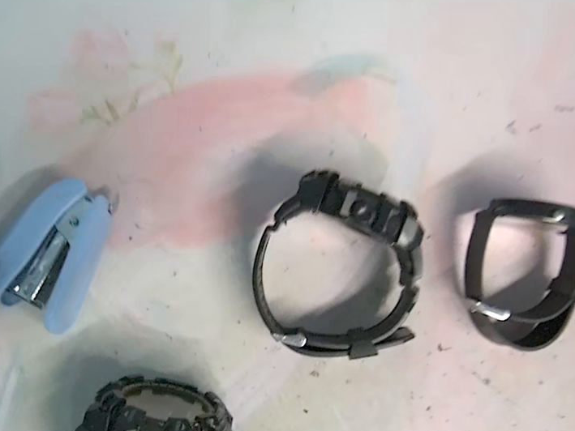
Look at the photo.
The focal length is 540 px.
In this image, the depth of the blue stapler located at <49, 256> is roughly 0.233 m.
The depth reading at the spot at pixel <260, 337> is 0.246 m.
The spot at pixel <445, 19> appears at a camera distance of 0.292 m.
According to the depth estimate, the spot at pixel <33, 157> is 0.259 m from the camera.
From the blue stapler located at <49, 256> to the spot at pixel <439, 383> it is 0.183 m.
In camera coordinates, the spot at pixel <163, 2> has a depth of 0.283 m.
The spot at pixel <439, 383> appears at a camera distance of 0.248 m.
